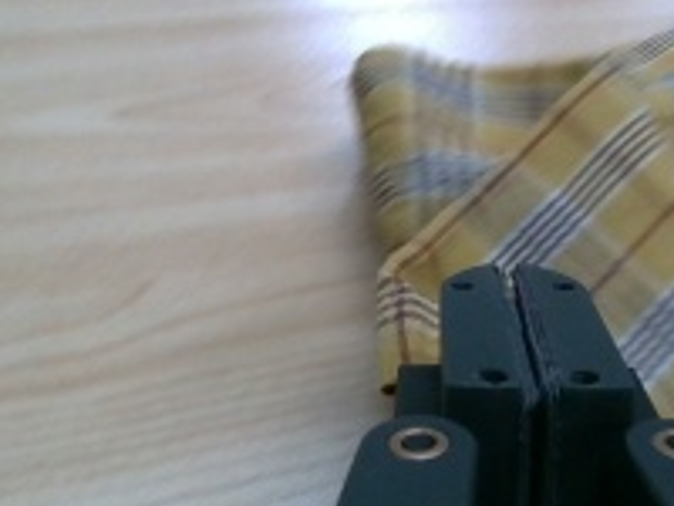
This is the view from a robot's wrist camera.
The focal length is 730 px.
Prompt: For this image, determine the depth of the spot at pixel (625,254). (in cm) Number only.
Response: 15.3

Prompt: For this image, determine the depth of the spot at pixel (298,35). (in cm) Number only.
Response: 23.6

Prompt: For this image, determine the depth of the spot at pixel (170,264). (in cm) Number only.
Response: 17.6

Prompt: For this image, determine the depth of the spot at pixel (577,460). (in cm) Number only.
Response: 7.6

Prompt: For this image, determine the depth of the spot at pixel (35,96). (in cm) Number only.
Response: 21.8

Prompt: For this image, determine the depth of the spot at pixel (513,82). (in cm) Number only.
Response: 19.2

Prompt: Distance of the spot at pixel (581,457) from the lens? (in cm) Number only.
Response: 7.6

